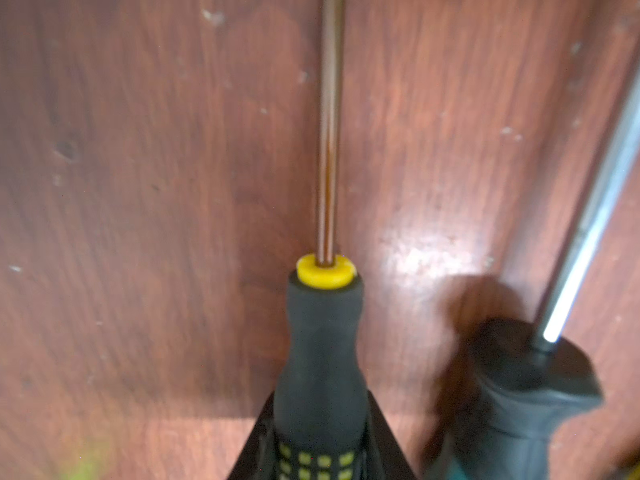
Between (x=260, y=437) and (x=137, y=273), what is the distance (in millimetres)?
54

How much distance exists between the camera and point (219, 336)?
8.5 cm

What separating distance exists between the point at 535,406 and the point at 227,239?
0.09 m

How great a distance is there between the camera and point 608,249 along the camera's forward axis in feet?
0.24

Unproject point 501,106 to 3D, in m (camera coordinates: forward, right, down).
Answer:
(0.061, 0.041, -0.028)

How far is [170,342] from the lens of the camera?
8.5 cm

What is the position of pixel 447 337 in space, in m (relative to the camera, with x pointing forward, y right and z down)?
(0.086, 0.041, 0.029)

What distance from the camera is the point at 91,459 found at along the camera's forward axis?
0.11 metres

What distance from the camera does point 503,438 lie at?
0.239 ft

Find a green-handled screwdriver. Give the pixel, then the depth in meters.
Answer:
(526, 395), 0.066 meters

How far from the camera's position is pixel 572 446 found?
0.353 ft

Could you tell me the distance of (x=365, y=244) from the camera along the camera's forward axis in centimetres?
7.3

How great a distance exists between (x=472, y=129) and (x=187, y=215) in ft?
0.24

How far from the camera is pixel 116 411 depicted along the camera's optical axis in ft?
0.32

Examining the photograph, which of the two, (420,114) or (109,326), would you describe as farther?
(109,326)

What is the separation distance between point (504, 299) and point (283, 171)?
2.91 inches

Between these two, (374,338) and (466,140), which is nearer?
(466,140)
